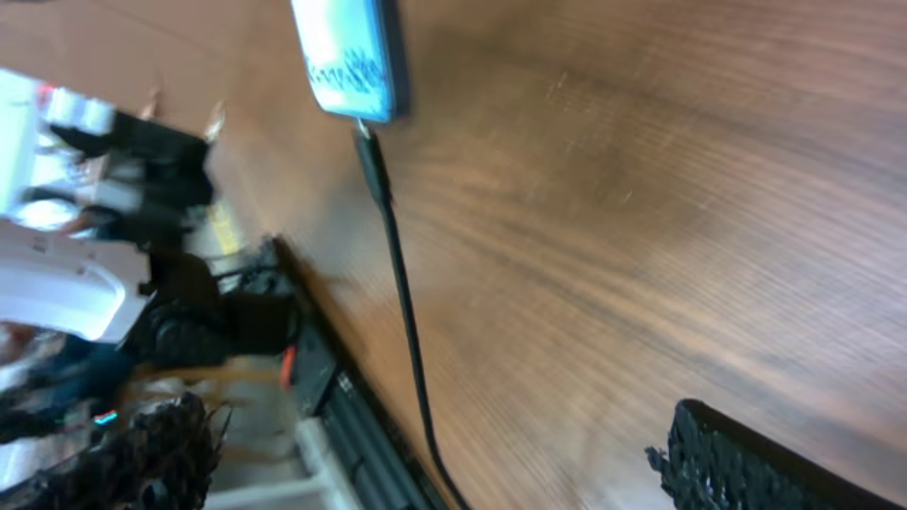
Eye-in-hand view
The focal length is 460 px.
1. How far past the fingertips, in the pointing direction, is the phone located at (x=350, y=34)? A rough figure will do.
7 centimeters
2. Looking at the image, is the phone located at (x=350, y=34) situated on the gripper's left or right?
left
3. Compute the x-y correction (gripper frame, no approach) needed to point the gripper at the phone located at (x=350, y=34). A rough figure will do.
left 3 centimeters and up 7 centimeters
